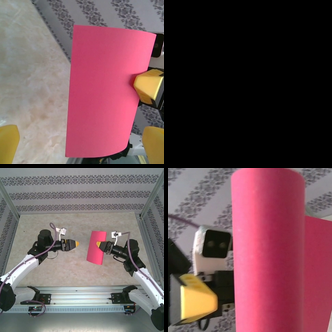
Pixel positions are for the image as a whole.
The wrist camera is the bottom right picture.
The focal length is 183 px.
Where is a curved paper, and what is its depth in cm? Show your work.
Location: (269, 276)
Edges: (234, 275), (303, 273)
Span in the image = √((303 - 234)² + (275 - 273)²) = 69 px
True span ≈ 2.0 cm
Distance from the camera = focal length · true span / span in the image = 183 · 2.0 / 69 = 5.3 cm
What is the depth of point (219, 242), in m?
0.243
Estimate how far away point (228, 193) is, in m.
0.755
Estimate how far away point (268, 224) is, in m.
0.048
